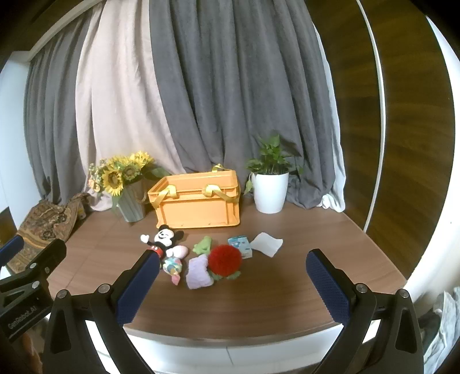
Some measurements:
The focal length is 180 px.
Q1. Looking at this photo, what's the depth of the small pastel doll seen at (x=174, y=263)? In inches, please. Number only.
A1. 15.0

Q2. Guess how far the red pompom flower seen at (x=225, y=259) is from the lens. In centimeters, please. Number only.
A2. 36.9

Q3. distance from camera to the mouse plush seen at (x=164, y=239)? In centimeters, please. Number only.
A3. 46.4

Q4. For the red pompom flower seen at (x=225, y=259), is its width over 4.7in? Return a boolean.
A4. false

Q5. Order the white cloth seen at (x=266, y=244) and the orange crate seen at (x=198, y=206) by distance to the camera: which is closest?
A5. white cloth

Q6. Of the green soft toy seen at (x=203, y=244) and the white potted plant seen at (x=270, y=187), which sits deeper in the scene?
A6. white potted plant

